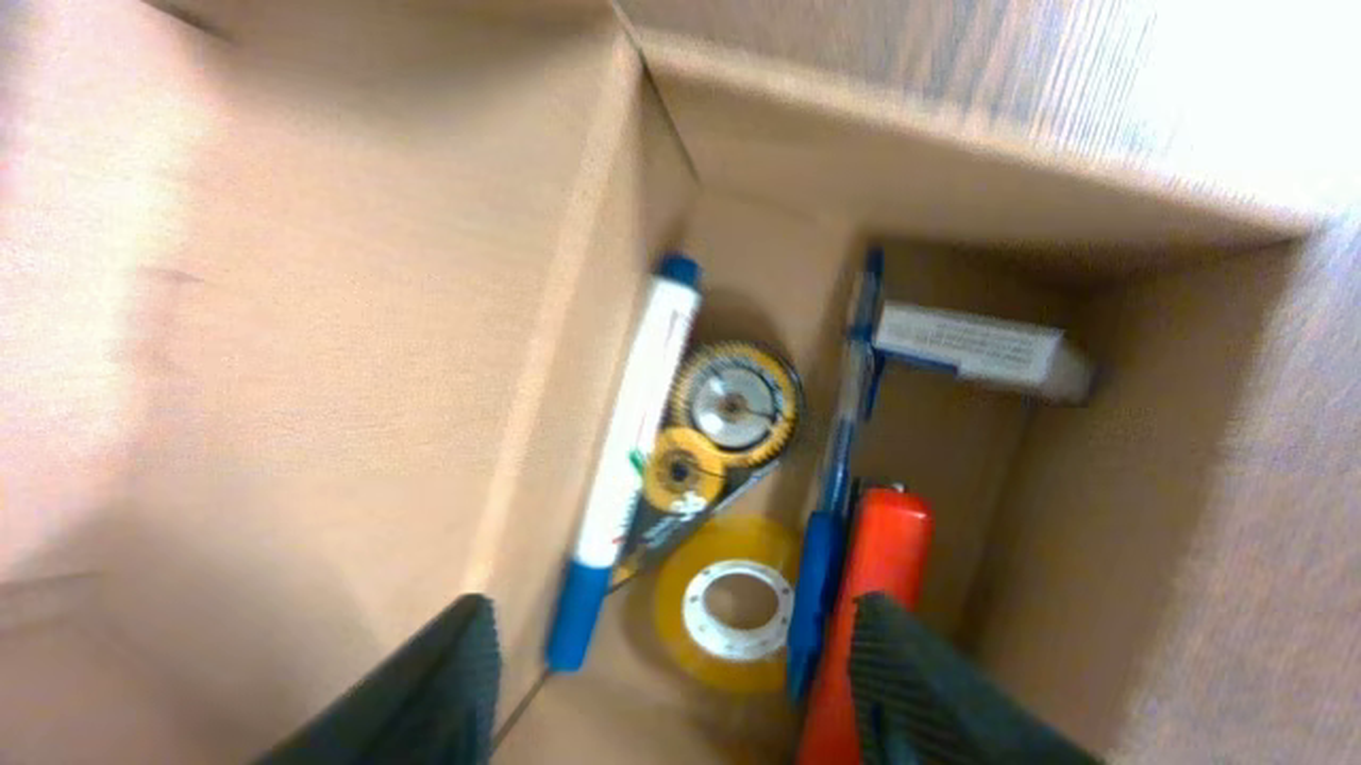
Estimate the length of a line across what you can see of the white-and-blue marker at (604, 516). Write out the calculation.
Physical span ≈ 14.2 cm
Edges: (557, 669), (686, 258)
Span in the image = sqrt((686 - 557)^2 + (669 - 258)^2) = 431 px
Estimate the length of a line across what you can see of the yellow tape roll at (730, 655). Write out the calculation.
Physical span ≈ 5.8 cm
Edges: (713, 687), (733, 516)
Span in the image = sqrt((733 - 713)^2 + (687 - 516)^2) = 172 px
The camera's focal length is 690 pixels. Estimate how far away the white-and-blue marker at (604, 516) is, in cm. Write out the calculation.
Distance from the camera = focal length * physical span / span in the image = 690 * 14.2 / 431 = 22.7 cm
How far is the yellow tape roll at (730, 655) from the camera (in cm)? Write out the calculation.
Distance from the camera = focal length * physical span / span in the image = 690 * 5.8 / 172 = 23.3 cm
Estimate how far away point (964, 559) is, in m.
0.232
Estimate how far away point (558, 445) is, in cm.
17.6
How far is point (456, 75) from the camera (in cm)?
15.6
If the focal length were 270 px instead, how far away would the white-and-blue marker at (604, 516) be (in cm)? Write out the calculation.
Distance from the camera = focal length * physical span / span in the image = 270 * 14.2 / 431 = 8.9 cm
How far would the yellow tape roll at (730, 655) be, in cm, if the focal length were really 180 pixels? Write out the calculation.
Distance from the camera = focal length * physical span / span in the image = 180 * 5.8 / 172 = 6.1 cm
